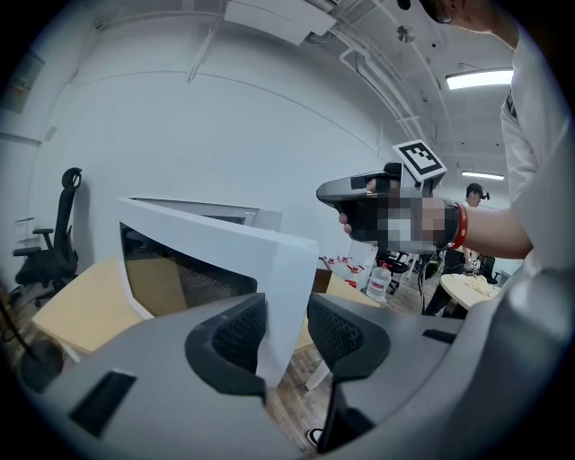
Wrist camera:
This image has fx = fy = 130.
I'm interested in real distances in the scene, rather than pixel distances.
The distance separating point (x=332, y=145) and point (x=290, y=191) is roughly 2.8 feet.
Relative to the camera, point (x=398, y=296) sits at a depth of 5.9 feet.
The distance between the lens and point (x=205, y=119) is 3.0 feet.
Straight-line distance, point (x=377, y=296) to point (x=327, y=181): 5.9 feet.
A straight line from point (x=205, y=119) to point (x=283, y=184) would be 3.2 feet long.
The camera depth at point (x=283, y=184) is 4.4 feet.
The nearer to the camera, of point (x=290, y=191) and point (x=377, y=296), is point (x=290, y=191).
